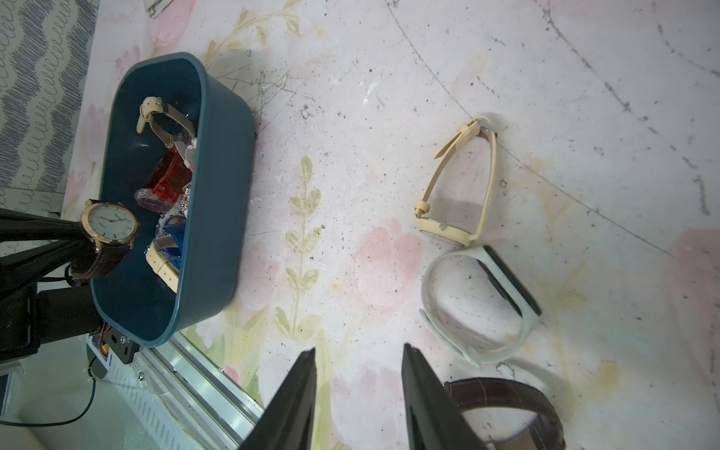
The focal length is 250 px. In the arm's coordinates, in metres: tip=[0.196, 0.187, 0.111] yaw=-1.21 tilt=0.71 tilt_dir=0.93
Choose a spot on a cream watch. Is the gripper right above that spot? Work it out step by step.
Cream watch: pixel (478, 127)
Where the gripper would land: (415, 309)
Error right in the image ≈ 0.048 m
Error up in the image ≈ 0.115 m
Image right, in the arm's axes = (cos(yaw), sin(yaw)) = (cos(-1.21), sin(-1.21)) = (0.353, -0.936)
Image up, in the arm's axes = (-sin(yaw), cos(yaw)) = (0.936, 0.353)
Move = error right × image right + error up × image up = 0.048 × (0.353, -0.936) + 0.115 × (0.936, 0.353) = (0.125, -0.004) m
New position = tip + move = (0.196, 0.187) + (0.125, -0.004) = (0.321, 0.183) m
Length of the move = √(0.125² + (-0.004)²) = 0.125 m
Lined up (within 0.02 m)? 0.125 ≥ 0.02, so no
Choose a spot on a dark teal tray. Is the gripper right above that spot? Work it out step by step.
Dark teal tray: pixel (138, 305)
Where the gripper would land: (415, 309)
Error right in the image ≈ -0.272 m
Error up in the image ≈ -0.013 m
Image right, in the arm's axes = (cos(yaw), sin(yaw)) = (cos(-1.21), sin(-1.21)) = (0.353, -0.936)
Image up, in the arm's axes = (-sin(yaw), cos(yaw)) = (0.936, 0.353)
Move = error right × image right + error up × image up = -0.272 × (0.353, -0.936) + (-0.013) × (0.936, 0.353) = (-0.108, 0.250) m
New position = tip + move = (0.196, 0.187) + (-0.108, 0.250) = (0.088, 0.437) m
Length of the move = √((-0.108)² + 0.250²) = 0.272 m
Lined up (within 0.02 m)? 0.272 ≥ 0.02, so no
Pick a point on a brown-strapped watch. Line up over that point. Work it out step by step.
Brown-strapped watch: pixel (108, 222)
Where the gripper would land: (415, 309)
Error right in the image ≈ -0.258 m
Error up in the image ≈ 0.063 m
Image right, in the arm's axes = (cos(yaw), sin(yaw)) = (cos(-1.21), sin(-1.21)) = (0.353, -0.936)
Image up, in the arm's axes = (-sin(yaw), cos(yaw)) = (0.936, 0.353)
Move = error right × image right + error up × image up = -0.258 × (0.353, -0.936) + 0.063 × (0.936, 0.353) = (-0.032, 0.264) m
New position = tip + move = (0.196, 0.187) + (-0.032, 0.264) = (0.164, 0.451) m
Length of the move = √((-0.032)² + 0.264²) = 0.266 m
Lined up before moving (within 0.02 m)? 0.266 ≥ 0.02, so no
